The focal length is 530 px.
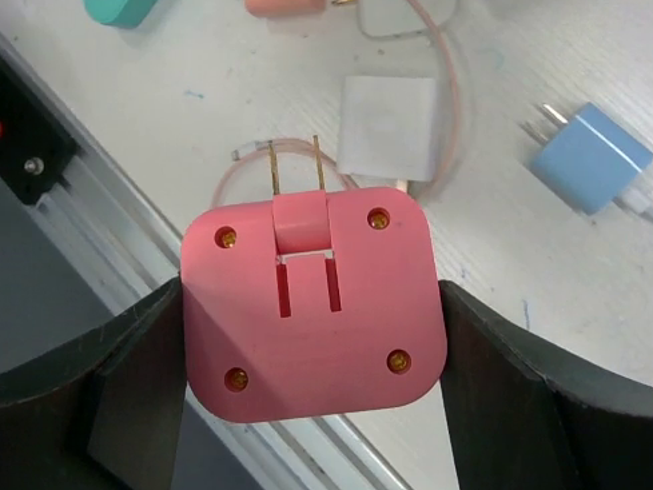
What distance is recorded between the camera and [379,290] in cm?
12.9

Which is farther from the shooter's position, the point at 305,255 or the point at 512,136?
the point at 512,136

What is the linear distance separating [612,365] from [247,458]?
25.5 centimetres

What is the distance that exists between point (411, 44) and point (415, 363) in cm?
23.2

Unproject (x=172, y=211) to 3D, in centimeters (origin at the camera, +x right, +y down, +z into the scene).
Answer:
(-11.2, -2.4, 38.0)

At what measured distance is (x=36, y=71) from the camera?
39.8 centimetres

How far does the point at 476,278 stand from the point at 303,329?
0.692 ft

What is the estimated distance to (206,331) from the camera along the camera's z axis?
128 millimetres

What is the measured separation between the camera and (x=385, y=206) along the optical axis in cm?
13.3

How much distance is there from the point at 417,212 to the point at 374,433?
0.262m

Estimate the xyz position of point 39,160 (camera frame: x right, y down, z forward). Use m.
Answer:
(-0.221, -0.065, 0.397)

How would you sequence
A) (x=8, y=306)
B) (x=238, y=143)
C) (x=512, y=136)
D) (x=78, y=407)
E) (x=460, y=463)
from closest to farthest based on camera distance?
(x=78, y=407) < (x=460, y=463) < (x=512, y=136) < (x=238, y=143) < (x=8, y=306)

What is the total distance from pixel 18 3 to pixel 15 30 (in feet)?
0.066

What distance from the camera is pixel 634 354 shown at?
0.966 ft

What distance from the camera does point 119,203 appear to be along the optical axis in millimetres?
392

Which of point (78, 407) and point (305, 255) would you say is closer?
point (78, 407)

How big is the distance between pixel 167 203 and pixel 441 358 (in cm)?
29.7

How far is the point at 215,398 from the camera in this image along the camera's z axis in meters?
0.126

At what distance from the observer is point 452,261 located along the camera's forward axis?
1.045 ft

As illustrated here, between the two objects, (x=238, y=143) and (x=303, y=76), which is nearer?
(x=303, y=76)

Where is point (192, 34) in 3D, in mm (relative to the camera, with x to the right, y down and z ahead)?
(-90, -143, 348)

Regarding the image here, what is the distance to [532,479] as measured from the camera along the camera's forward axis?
0.079 meters

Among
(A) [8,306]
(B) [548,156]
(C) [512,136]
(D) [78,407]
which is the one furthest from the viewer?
(A) [8,306]
